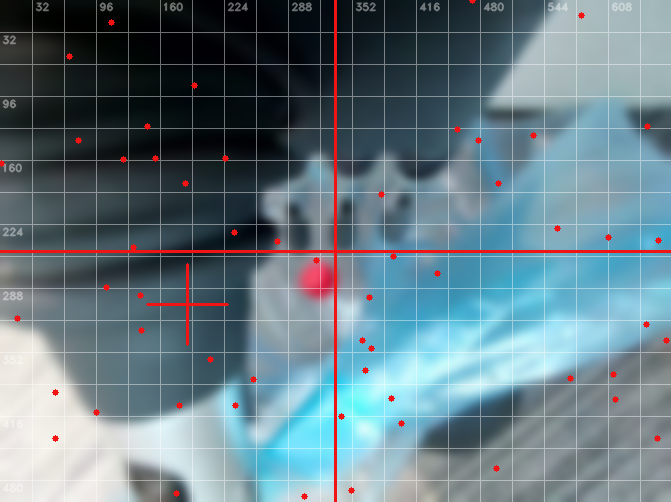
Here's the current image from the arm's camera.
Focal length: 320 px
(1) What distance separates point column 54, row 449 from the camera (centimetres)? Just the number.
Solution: 69.9
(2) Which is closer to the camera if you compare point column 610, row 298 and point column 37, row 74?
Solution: point column 37, row 74
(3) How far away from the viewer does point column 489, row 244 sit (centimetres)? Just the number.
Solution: 13.2
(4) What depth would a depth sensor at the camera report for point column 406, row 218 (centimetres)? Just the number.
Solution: 17.2
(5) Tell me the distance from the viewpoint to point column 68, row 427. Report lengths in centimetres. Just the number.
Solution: 71.6
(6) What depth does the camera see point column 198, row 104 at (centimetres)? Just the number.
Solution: 4.5
